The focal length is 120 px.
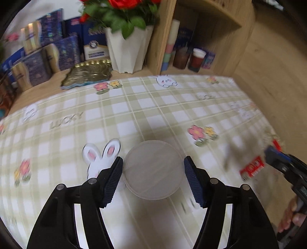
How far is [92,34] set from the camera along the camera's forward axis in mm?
374

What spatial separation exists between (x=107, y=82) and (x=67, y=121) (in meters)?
0.168

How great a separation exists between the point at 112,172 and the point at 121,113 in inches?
7.28

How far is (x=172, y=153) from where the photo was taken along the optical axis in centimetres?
12.6

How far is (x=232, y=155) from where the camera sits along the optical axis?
23.2cm

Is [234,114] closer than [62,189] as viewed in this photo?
No

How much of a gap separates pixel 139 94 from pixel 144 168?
9.05 inches

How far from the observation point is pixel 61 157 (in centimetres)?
17.0

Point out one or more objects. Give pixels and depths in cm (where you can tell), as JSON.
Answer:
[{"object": "red container", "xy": [252, 168]}, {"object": "checked tablecloth", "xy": [146, 107], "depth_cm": 27.8}]

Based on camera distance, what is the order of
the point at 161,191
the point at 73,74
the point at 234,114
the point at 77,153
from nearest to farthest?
the point at 161,191
the point at 77,153
the point at 234,114
the point at 73,74

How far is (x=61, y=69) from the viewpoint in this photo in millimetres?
400

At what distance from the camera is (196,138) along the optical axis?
24.6cm

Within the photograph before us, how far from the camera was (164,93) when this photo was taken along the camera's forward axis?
323 millimetres

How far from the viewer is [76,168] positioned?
0.167 metres

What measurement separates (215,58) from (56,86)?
828 mm

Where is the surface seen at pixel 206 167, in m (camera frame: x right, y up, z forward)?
(0.107, -0.079, 0.208)

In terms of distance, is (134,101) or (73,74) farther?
(73,74)

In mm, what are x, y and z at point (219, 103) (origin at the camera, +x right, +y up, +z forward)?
(230, 84, 353)
